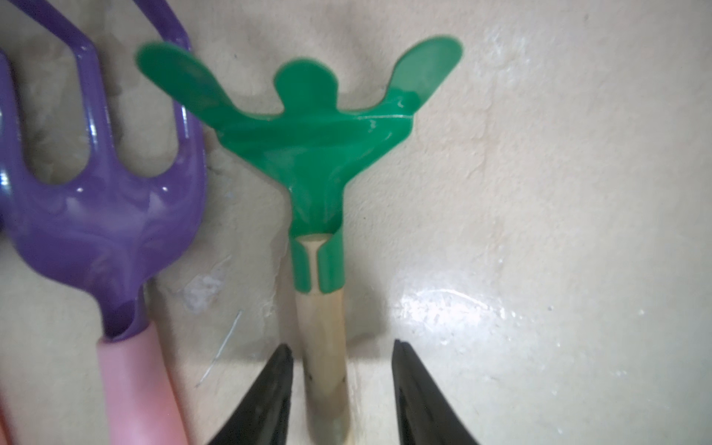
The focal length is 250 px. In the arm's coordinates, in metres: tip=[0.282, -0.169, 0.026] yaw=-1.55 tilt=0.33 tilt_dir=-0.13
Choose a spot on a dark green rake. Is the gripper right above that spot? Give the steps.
Dark green rake: pixel (308, 147)
Spot straight below the gripper: (345, 357)
Offset right in the image ≈ -0.012 m
Offset up in the image ≈ 0.073 m
Image right, in the arm's axes = (cos(yaw), sin(yaw)) = (cos(-1.55), sin(-1.55)) = (0.021, -1.000)
Image up, in the arm's axes = (-sin(yaw), cos(yaw)) = (1.000, 0.021)
Move = offset right × image right + offset up × image up = -0.012 × (0.021, -1.000) + 0.073 × (1.000, 0.021) = (0.073, 0.014) m
Goal = tip + move = (0.282, -0.169) + (0.073, 0.014) = (0.355, -0.155) m
Distance to move = √(0.073² + 0.014²) = 0.074 m
Lined up (within 0.02 m)? 0.074 ≥ 0.02, so no
